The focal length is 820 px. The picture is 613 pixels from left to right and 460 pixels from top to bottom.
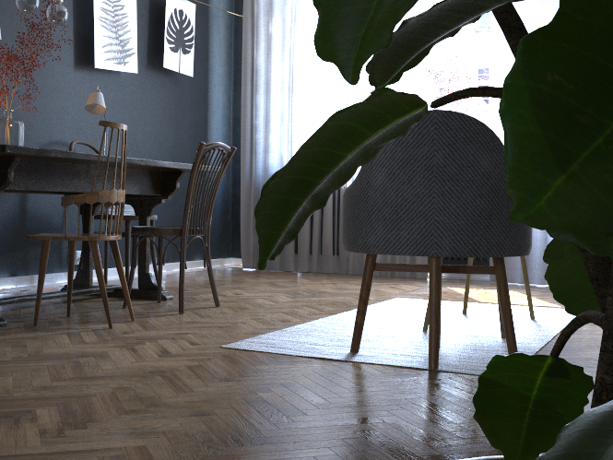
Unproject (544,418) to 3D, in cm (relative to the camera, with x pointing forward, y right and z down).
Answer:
(62, 18, 14)

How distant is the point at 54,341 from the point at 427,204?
4.70ft

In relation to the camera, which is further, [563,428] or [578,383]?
[578,383]

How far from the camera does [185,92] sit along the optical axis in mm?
6351

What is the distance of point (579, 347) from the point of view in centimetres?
311

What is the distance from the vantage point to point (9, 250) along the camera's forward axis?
15.4 feet

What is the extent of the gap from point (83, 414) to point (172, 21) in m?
4.52

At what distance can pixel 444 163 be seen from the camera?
256 cm

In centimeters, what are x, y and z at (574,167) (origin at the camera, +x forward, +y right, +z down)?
(31, 10, -2)

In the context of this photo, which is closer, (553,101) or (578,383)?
(553,101)

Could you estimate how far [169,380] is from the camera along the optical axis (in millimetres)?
2338

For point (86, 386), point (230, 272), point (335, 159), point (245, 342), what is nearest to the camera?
point (335, 159)

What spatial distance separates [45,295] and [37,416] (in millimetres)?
2182

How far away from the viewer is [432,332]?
261 centimetres

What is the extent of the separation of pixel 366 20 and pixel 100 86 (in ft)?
17.4

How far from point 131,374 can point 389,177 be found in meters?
1.01

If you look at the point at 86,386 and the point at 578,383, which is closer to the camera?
the point at 578,383

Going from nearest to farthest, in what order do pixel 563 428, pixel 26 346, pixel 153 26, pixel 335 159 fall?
pixel 563 428, pixel 335 159, pixel 26 346, pixel 153 26

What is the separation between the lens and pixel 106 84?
215 inches

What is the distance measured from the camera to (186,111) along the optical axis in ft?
20.9

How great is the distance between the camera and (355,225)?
2.77m

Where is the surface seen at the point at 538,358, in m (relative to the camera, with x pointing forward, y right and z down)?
(0.59, 0.16, 0.09)

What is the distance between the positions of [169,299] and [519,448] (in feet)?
12.6
